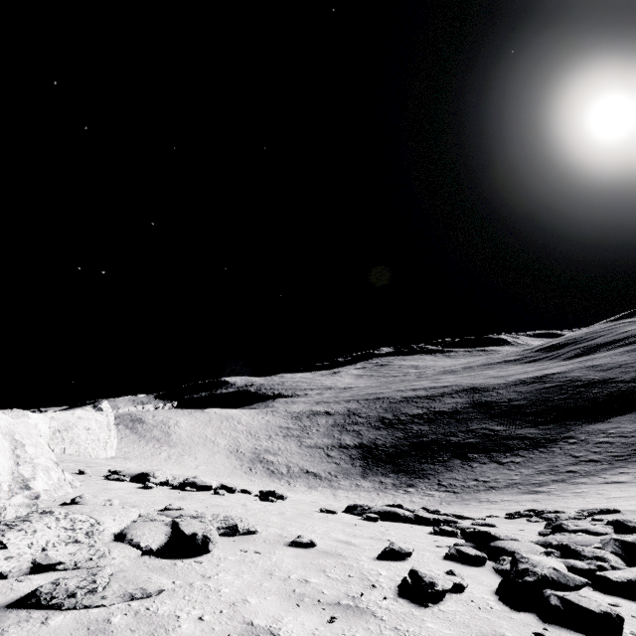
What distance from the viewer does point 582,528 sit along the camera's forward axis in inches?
333

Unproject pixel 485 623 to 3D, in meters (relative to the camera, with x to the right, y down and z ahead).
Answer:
(1.59, 2.91, 3.02)

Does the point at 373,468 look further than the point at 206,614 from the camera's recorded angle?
Yes

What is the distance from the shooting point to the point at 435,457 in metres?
51.9

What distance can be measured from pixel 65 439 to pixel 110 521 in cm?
4171

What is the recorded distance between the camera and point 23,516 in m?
4.14

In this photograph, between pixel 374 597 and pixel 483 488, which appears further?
pixel 483 488

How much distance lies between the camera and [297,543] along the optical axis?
17.9 feet

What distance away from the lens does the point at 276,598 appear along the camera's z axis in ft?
10.8

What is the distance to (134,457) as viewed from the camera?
45.9 meters

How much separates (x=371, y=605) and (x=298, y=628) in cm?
96

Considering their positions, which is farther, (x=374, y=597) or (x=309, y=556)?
(x=309, y=556)

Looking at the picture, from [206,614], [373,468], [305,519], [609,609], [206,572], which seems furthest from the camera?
[373,468]

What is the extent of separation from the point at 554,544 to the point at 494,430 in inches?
2338

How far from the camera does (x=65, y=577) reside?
295 centimetres

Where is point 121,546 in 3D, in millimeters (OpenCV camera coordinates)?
(-2556, 2970, 4141)

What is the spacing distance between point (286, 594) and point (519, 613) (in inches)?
95.5

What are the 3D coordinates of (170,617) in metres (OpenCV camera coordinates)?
(-1.26, 2.55, 2.71)

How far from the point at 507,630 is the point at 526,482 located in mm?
40509

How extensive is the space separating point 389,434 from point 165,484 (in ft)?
202

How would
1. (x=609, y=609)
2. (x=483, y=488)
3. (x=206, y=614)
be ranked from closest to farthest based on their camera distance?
(x=206, y=614), (x=609, y=609), (x=483, y=488)

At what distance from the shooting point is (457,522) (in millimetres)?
11398

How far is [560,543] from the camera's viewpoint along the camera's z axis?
215 inches
